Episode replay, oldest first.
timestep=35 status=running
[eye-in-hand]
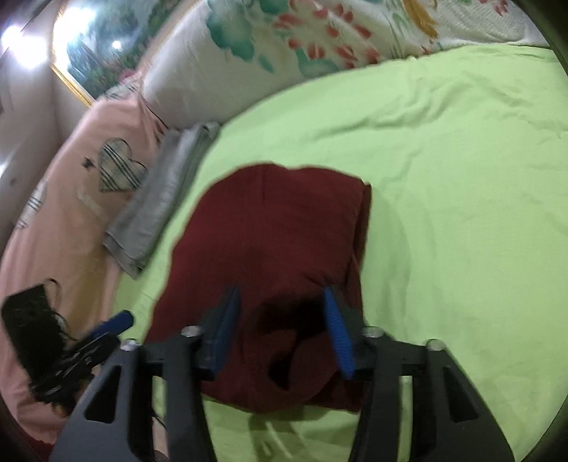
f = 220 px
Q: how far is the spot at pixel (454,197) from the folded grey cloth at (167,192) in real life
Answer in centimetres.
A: The distance is about 61.0 cm.
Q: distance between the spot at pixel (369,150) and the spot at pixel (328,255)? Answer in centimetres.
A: About 18.2 cm, straight-line.
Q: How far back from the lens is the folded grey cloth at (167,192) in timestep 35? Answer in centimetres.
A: Around 52.8 cm.
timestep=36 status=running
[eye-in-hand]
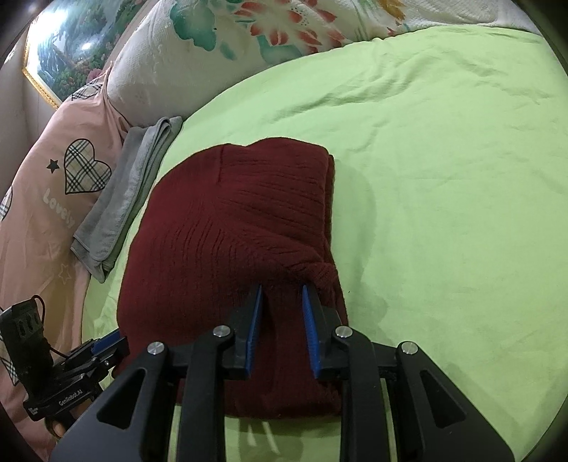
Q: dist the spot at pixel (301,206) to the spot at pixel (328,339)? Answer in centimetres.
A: Around 10.0 cm, point to point.
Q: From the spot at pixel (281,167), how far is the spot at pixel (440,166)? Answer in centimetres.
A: Straight line: 13.6 cm.
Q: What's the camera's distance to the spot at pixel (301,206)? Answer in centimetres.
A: I'd say 15.4 cm.
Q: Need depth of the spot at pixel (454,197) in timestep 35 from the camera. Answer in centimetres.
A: Maybe 15.8 cm.
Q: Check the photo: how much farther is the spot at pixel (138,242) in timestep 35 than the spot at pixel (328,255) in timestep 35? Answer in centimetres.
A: It's 30.9 cm farther away.
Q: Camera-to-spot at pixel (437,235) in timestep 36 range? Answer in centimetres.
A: Around 11.9 cm.
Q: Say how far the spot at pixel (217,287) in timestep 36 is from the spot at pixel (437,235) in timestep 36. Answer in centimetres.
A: Straight line: 14.8 cm.
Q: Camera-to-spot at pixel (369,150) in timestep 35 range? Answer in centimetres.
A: Approximately 25.9 cm.
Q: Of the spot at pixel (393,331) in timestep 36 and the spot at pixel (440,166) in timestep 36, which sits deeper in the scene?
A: I'd go with the spot at pixel (440,166) in timestep 36.
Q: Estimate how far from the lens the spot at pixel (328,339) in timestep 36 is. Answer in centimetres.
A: Its depth is about 7.5 cm.
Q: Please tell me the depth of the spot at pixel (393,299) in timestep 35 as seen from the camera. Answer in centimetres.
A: It's 15.6 cm away.
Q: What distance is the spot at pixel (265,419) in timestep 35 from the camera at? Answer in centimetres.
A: Looks like 14.5 cm.
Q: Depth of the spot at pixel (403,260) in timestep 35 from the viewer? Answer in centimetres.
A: It's roughly 16.8 cm from the lens.
